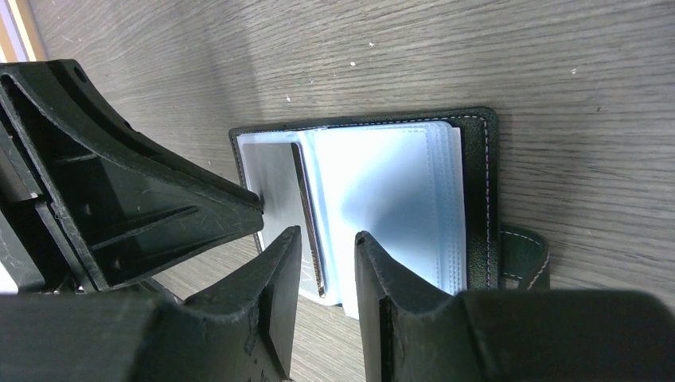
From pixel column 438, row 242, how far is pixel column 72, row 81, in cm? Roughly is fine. 17
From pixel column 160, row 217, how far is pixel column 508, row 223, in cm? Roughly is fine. 15
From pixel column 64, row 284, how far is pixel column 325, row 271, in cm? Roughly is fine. 11
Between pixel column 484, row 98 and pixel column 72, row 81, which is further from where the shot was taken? pixel column 72, row 81
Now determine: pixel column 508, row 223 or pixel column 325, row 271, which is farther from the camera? pixel column 325, row 271
